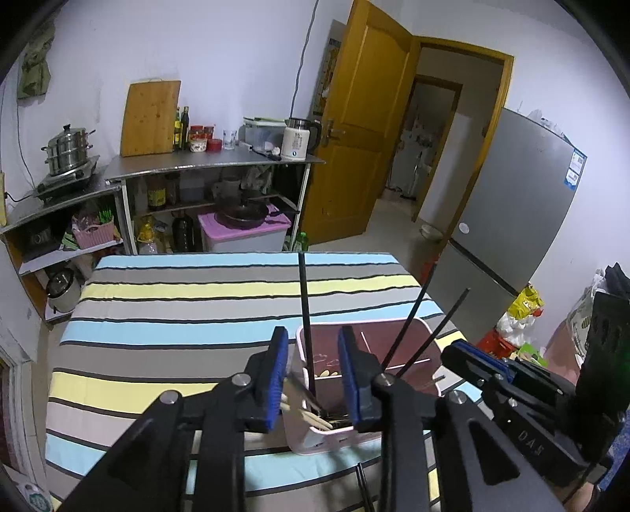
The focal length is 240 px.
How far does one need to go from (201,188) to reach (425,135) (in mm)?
3644

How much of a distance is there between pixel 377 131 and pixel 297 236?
3.358 ft

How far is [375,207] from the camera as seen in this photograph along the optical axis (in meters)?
3.014

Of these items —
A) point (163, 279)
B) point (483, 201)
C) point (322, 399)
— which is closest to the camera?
point (322, 399)

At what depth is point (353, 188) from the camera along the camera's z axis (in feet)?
6.003

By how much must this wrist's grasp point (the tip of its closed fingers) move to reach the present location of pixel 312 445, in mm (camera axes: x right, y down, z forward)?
(1, 151, 79)

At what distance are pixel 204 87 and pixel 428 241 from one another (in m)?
2.646

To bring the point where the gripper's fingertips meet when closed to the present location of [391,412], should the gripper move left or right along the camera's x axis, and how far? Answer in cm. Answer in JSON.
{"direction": "right", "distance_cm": 2.5}

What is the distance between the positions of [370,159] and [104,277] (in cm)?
185.7

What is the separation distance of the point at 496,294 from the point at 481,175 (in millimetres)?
582

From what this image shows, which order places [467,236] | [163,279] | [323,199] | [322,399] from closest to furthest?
[322,399]
[163,279]
[467,236]
[323,199]

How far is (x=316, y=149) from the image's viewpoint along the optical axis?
1391 millimetres

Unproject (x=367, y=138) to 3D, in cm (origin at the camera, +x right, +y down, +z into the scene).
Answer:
(41.3, -97.5, 156.5)

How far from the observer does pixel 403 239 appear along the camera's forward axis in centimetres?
245.3

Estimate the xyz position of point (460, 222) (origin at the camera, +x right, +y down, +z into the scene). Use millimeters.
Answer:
(745, -241, 1033)

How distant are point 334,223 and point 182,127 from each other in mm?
1334

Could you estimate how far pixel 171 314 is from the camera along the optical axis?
0.337 meters

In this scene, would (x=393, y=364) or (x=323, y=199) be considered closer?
(x=393, y=364)

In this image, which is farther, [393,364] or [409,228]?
[409,228]

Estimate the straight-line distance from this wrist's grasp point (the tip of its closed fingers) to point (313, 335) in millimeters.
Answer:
96

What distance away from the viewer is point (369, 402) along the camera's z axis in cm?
7.2

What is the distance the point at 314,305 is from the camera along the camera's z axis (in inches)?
16.87

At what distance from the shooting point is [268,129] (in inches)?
48.52

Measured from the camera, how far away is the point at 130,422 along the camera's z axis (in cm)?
18.8

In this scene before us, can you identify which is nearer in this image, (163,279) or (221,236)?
(163,279)

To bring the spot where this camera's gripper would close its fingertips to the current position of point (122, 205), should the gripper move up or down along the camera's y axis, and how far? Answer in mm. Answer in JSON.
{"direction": "up", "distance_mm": 318}

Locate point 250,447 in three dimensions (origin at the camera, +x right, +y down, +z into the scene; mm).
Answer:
(-70, 203, 218)
